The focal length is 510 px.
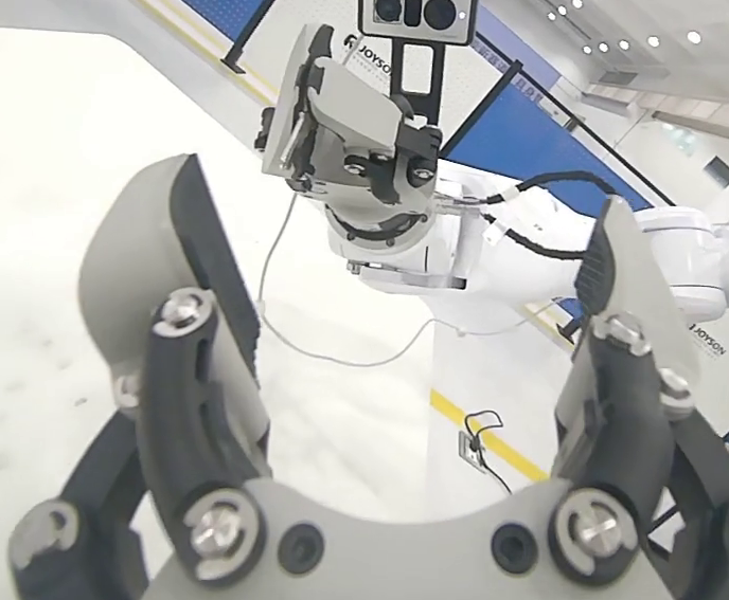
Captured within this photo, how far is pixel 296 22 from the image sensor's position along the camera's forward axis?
2878 mm

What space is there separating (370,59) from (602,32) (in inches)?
177.15

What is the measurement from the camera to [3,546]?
0.249 metres

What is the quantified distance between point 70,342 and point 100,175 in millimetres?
184

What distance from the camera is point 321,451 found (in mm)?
422

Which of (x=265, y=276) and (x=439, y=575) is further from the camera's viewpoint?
(x=265, y=276)

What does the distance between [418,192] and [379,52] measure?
2.983 m

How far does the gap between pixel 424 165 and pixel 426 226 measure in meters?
0.096

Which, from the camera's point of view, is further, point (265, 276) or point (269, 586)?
point (265, 276)

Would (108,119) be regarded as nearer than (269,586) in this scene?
No

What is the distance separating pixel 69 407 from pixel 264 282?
0.233 meters

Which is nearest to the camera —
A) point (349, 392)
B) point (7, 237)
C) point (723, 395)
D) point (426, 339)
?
point (7, 237)

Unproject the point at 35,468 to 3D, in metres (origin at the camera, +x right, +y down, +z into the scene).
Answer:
(-0.162, 0.082, 0.278)

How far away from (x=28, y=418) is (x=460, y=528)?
11.49 inches

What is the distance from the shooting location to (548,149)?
9.830 ft

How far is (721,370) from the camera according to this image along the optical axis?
134.23 inches

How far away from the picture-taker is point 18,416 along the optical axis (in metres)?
0.286

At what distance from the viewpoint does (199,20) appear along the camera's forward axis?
298.3 cm

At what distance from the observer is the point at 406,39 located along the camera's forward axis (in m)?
0.268

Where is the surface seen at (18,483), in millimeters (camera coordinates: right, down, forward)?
(-164, 86, 268)

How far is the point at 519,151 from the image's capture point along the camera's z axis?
3044 millimetres

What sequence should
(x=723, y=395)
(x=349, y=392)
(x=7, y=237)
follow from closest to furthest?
(x=7, y=237), (x=349, y=392), (x=723, y=395)

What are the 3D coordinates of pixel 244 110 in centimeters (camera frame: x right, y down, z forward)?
(-68.5, -105.6, 278.0)
